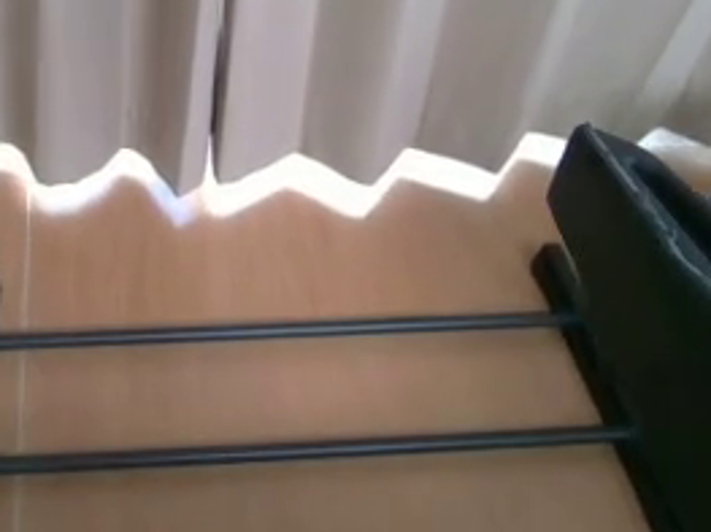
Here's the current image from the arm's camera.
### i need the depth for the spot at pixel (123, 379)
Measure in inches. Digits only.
41.4

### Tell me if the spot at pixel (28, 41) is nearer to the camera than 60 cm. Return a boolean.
False

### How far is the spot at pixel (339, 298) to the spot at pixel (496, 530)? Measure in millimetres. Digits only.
340

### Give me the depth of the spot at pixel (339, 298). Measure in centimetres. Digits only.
119.6

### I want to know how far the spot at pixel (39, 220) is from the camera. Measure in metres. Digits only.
1.187

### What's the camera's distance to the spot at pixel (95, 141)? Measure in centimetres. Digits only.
116.6

